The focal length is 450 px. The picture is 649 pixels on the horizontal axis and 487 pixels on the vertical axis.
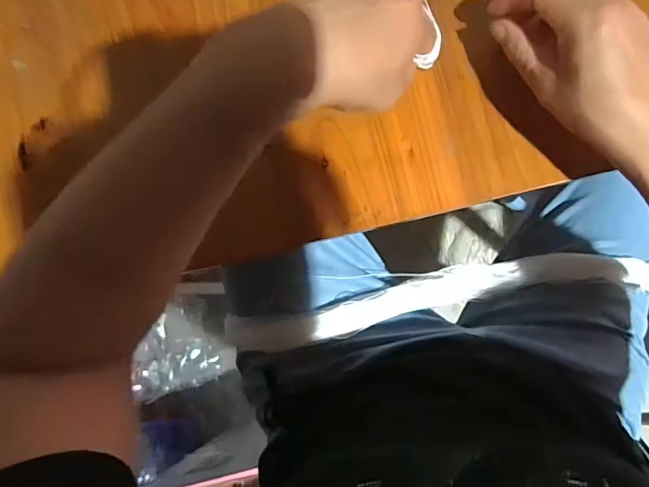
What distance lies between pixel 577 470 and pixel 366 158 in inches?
9.84

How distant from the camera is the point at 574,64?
234 mm

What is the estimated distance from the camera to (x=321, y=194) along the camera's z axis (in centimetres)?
34.7

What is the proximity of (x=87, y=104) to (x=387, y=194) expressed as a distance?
25.3 cm

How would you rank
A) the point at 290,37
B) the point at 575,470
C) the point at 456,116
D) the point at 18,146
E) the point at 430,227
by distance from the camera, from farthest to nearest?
the point at 430,227 > the point at 18,146 > the point at 456,116 > the point at 575,470 > the point at 290,37

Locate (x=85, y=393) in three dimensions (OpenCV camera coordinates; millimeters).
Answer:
(-121, 78, 259)

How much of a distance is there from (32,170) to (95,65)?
3.83 inches

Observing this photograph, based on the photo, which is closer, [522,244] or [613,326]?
[613,326]

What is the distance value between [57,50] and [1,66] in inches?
1.78

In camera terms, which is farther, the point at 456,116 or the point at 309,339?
the point at 309,339

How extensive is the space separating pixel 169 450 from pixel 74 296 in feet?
3.396

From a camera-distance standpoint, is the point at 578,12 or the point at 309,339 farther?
the point at 309,339

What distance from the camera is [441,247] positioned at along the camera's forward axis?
1.019 m

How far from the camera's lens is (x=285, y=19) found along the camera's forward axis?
0.213 metres

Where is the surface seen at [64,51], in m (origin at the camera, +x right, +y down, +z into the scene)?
(-0.203, -0.155, 0.392)

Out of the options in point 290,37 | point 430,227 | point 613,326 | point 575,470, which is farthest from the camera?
point 430,227

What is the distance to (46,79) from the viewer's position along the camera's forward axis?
0.393 meters

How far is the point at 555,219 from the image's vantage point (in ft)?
1.646

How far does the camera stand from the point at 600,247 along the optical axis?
1.505ft

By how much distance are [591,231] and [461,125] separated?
25.7cm

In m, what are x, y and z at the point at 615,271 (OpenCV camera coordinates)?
(0.309, 0.029, 0.432)

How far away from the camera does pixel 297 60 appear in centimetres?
21.3

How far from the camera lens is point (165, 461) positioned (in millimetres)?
1145
